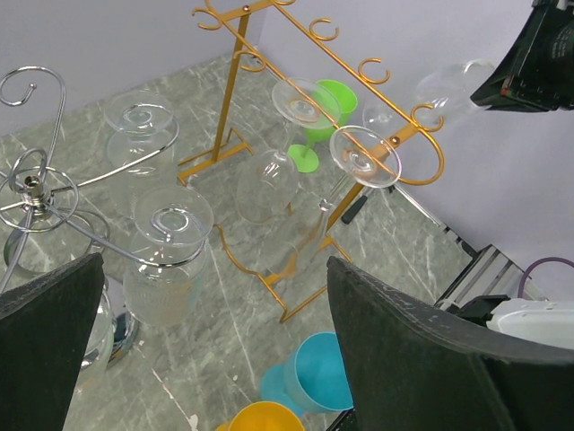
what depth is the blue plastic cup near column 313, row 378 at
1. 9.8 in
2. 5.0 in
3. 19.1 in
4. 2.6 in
3. 19.1 in

